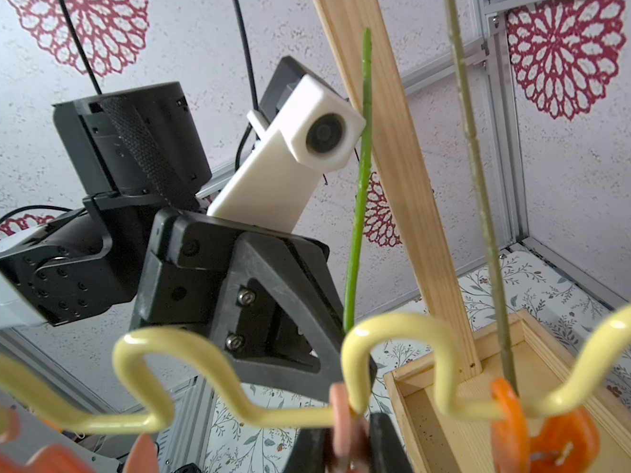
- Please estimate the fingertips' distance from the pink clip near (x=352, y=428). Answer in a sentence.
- The separation between the fingertips and the pink clip near (x=352, y=428) measures 0.7 in.
